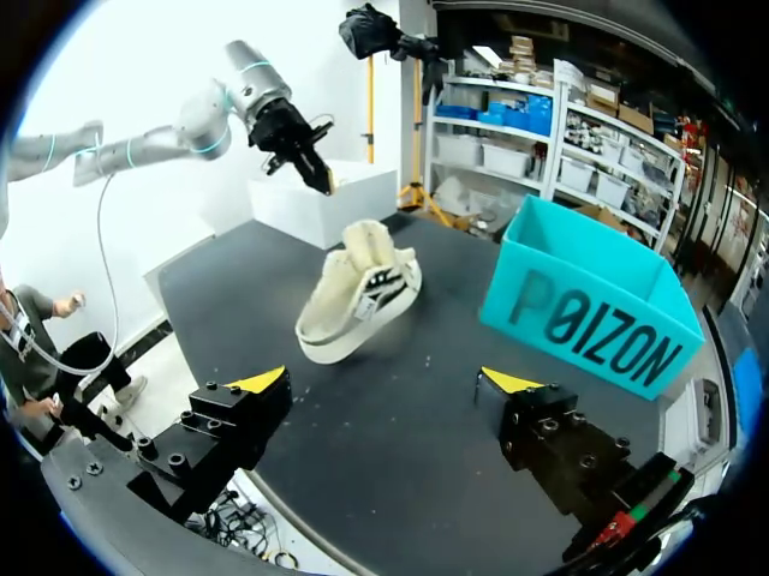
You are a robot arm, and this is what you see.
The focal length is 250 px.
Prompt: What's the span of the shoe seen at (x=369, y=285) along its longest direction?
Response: approx. 0.205 m

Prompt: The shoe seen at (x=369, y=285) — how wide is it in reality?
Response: approx. 0.123 m

